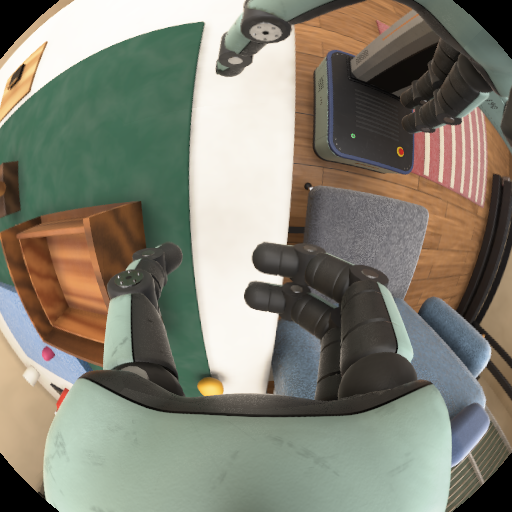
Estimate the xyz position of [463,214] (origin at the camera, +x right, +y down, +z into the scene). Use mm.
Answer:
(1921, -384, 1026)

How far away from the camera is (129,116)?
5.97 inches

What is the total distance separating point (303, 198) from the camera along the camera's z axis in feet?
3.130

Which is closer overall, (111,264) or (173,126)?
(111,264)

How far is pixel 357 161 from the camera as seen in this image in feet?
2.211

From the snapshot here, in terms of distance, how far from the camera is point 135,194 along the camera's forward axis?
19.0 centimetres

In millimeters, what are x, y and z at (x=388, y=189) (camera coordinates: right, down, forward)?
(807, -405, 946)

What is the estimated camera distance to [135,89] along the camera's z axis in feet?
0.452

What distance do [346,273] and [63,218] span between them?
1.168 ft

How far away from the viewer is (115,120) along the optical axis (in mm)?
150

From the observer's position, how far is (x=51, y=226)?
14.5 centimetres

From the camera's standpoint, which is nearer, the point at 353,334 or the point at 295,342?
the point at 353,334

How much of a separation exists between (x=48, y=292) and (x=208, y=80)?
0.393 metres

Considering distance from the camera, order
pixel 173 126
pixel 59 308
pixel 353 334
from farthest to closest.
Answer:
pixel 59 308 > pixel 173 126 > pixel 353 334

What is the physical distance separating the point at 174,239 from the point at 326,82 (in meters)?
0.858

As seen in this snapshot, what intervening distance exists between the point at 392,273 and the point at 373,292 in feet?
1.893

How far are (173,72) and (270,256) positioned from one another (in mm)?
234

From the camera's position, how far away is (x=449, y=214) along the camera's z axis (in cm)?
102.2

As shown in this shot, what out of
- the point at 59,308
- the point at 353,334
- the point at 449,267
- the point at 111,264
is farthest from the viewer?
the point at 449,267

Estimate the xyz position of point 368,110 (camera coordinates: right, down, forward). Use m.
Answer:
(0.471, -0.610, 0.556)

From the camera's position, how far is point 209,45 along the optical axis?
0.129 meters

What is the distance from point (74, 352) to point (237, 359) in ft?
0.914

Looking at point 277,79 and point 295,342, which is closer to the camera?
point 277,79
